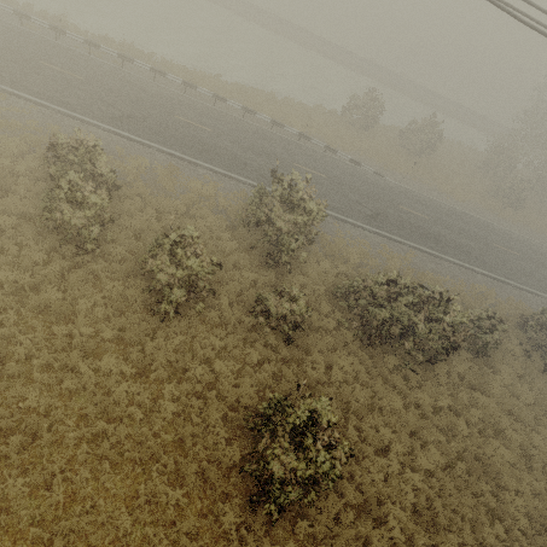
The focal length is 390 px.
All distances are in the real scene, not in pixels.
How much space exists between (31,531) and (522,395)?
18.6 m

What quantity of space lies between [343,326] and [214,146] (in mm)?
12092

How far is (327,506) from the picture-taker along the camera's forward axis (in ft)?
35.2

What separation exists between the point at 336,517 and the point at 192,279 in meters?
7.85

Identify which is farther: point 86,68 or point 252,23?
point 252,23

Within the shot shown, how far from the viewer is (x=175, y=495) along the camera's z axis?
29.0 ft

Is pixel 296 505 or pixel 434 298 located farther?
pixel 434 298

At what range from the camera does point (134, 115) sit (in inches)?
782

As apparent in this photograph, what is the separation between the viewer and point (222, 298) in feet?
45.0

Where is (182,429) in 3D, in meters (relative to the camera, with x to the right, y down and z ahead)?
(-2.46, 4.17, 10.10)

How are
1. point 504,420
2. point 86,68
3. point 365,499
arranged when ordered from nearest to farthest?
point 365,499
point 504,420
point 86,68

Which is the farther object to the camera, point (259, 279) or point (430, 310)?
point (259, 279)

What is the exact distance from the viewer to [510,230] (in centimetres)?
3106

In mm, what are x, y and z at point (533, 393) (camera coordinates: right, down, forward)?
(11340, 5296, 18124)

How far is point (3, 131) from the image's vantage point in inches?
601

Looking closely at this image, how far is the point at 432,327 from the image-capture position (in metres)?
14.6

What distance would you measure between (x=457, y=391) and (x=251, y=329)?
899 cm

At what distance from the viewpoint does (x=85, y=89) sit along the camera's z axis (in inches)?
769

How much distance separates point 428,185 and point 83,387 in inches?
1132

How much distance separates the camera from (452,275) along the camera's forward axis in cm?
2265

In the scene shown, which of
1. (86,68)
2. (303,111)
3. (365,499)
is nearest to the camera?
(365,499)

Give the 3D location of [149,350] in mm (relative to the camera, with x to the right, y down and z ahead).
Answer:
(-3799, 2336, 11340)
